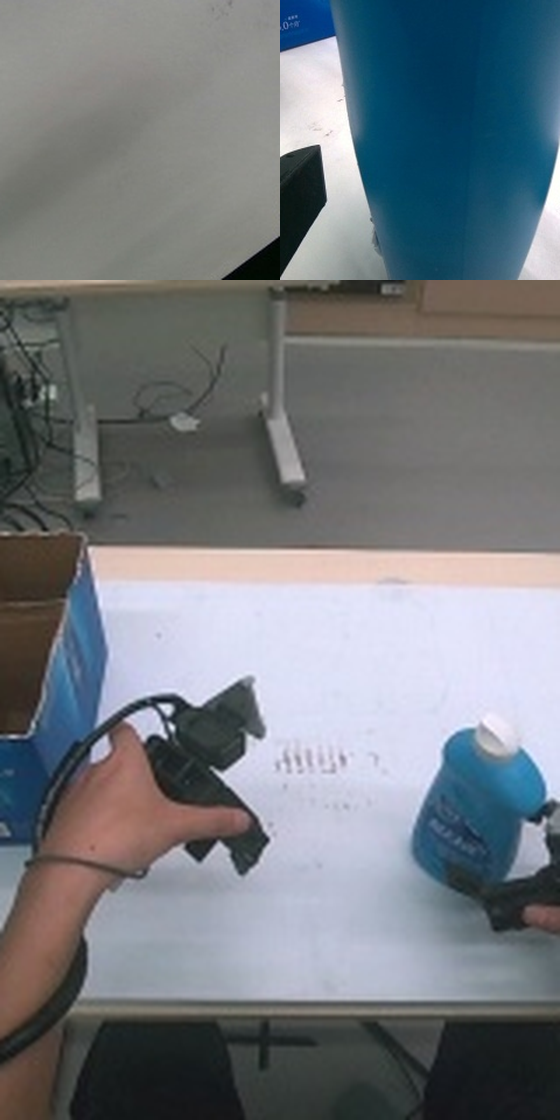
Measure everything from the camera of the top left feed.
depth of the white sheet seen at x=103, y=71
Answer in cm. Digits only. 16
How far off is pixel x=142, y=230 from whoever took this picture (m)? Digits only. 0.19
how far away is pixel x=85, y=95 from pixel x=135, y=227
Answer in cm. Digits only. 7
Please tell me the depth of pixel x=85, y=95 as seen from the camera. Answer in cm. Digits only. 17
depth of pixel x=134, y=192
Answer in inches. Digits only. 7
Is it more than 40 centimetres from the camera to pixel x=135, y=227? no
